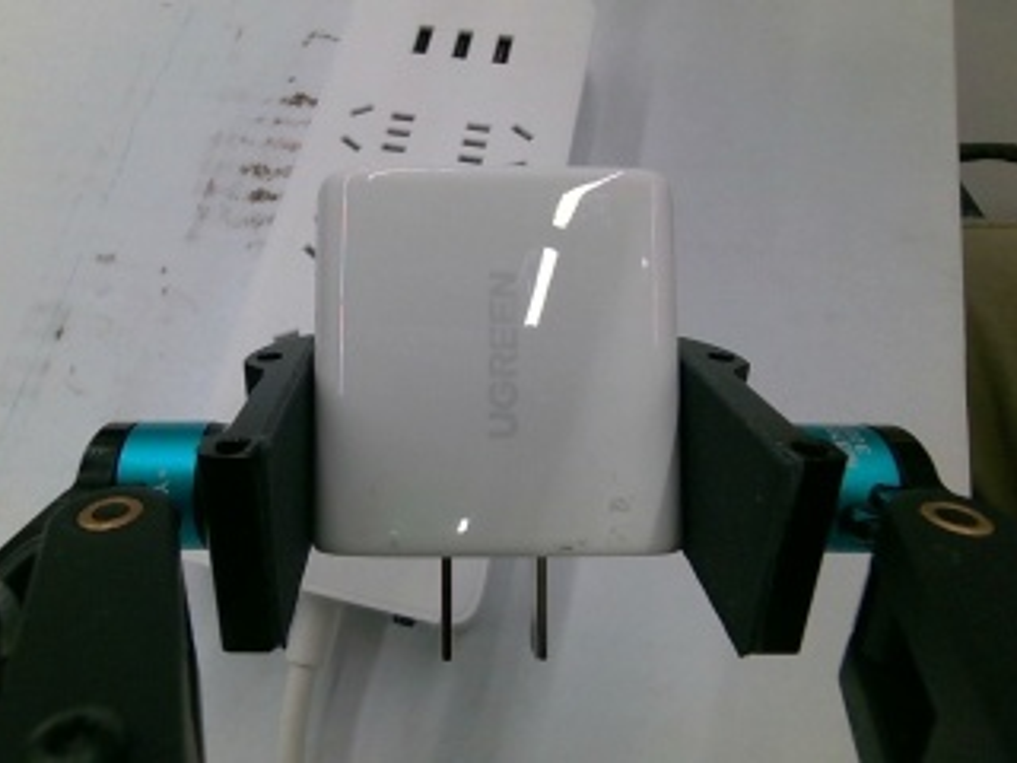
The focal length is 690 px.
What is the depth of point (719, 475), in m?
0.073
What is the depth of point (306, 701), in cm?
18.2
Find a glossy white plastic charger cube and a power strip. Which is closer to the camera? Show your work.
Glossy white plastic charger cube: pixel (497, 360), depth ≈ 7.7 cm
Power strip: pixel (452, 93), depth ≈ 22.8 cm
Depths: 7.7 < 22.8
Closer: glossy white plastic charger cube
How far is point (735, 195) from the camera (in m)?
0.240
